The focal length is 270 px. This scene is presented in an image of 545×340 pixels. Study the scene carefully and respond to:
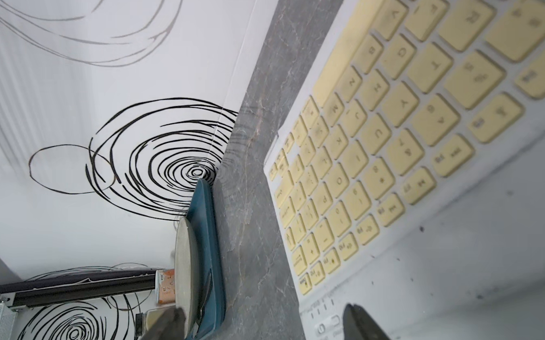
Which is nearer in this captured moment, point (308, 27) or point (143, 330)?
point (308, 27)

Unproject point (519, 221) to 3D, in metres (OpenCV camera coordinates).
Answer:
(0.075, 0.015, 0.085)

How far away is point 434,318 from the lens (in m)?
0.11

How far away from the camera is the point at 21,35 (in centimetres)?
25.7

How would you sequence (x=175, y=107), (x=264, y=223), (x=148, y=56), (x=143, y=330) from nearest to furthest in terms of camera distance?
1. (x=264, y=223)
2. (x=148, y=56)
3. (x=175, y=107)
4. (x=143, y=330)

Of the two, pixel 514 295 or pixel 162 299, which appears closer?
pixel 514 295

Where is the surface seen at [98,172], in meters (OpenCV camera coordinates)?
(-0.283, 0.004, 0.430)

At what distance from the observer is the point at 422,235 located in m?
0.11

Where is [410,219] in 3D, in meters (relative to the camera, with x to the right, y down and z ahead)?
(0.058, 0.019, 0.117)

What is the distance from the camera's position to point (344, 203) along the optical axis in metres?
0.15

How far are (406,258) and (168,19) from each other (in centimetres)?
29.4

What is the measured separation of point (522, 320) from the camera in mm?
84

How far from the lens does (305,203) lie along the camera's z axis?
0.19 metres

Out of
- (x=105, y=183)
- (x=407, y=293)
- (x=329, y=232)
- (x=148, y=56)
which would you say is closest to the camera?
(x=407, y=293)

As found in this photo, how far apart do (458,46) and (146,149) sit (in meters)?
0.41

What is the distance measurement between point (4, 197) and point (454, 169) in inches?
23.25

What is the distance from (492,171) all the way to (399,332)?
74 mm

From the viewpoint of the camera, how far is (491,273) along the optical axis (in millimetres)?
91

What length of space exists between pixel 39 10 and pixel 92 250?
1.726 ft

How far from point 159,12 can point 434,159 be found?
0.28 metres

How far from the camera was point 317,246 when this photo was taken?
0.18 metres

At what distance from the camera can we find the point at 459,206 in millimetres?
99
